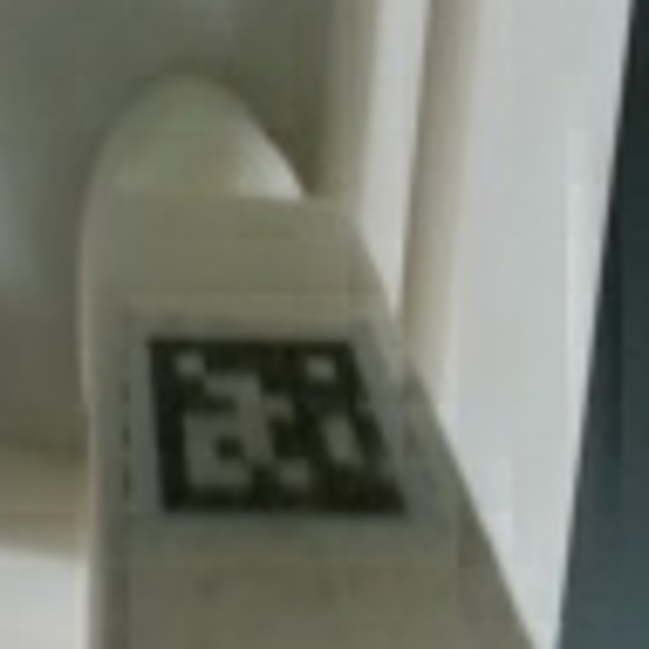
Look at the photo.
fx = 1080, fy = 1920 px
Need the farther of the point at (331, 440) and the point at (23, 638) from the camera. Answer in a sentence.
Of the pair the point at (331, 440) and the point at (23, 638), the one farther out is the point at (23, 638).
Can you tell how far the point at (126, 379) is from the camera? Tell me briefly.
The depth at the point at (126, 379) is 0.097 m.
Which of the point at (51, 37) or the point at (133, 263) is the shorter distance from the camera? Answer in a sentence.
Of the point at (51, 37) and the point at (133, 263), the camera is closer to the point at (133, 263).
Please report the distance between the lens and the point at (276, 344). Answer in a sentence.
The camera is separated from the point at (276, 344) by 0.104 m.
How far does the point at (351, 365) lie from the point of view of this shot? Answer in a sentence.
The z-distance from the camera to the point at (351, 365) is 0.104 m.
